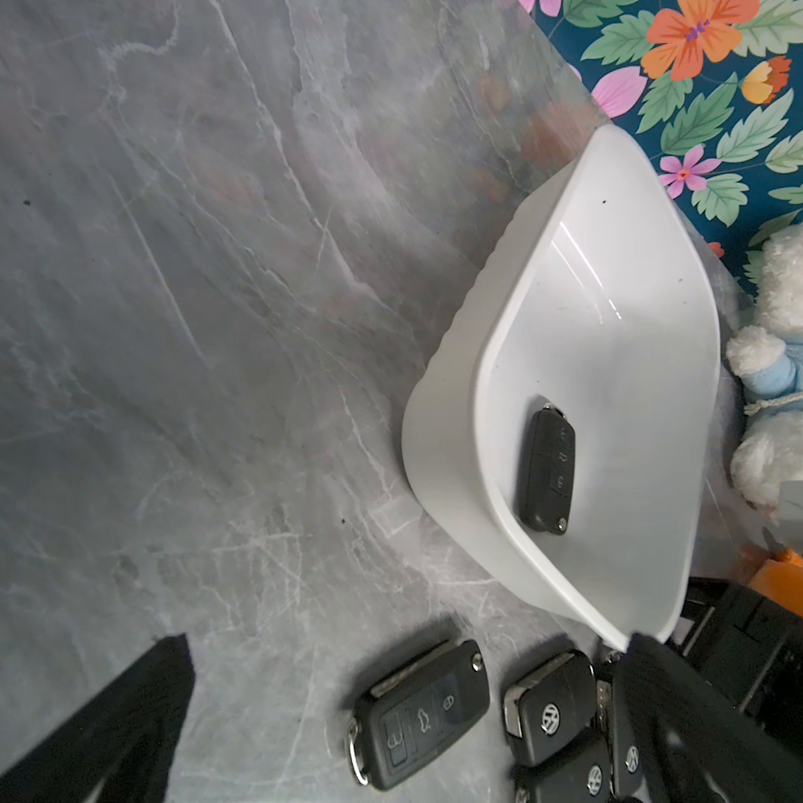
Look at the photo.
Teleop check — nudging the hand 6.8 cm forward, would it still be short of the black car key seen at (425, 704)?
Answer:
No.
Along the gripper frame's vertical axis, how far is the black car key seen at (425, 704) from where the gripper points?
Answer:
Down by 9.5 cm.
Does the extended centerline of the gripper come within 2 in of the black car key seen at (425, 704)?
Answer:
No.
